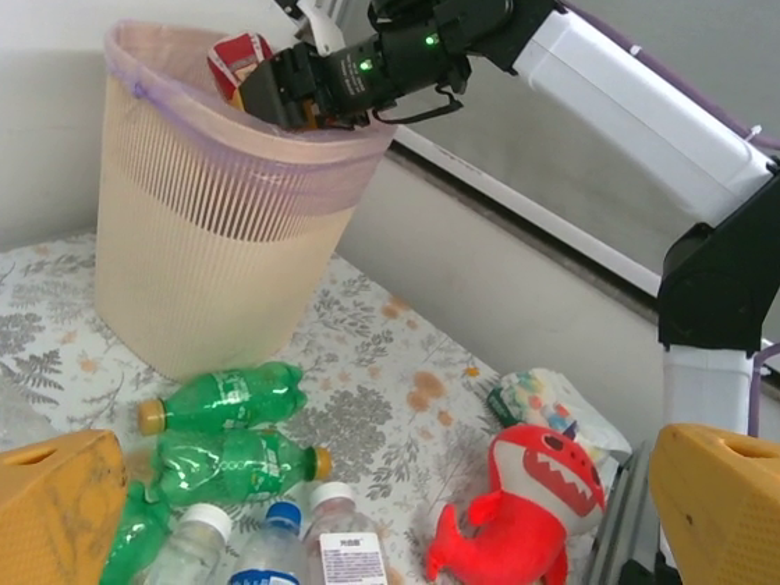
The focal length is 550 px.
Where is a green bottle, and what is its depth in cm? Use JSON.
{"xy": [240, 465], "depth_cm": 45.8}
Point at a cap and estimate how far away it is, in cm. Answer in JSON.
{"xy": [206, 514], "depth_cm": 41.4}
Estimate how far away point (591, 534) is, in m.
0.618
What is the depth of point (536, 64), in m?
0.390
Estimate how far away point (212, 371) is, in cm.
57.4
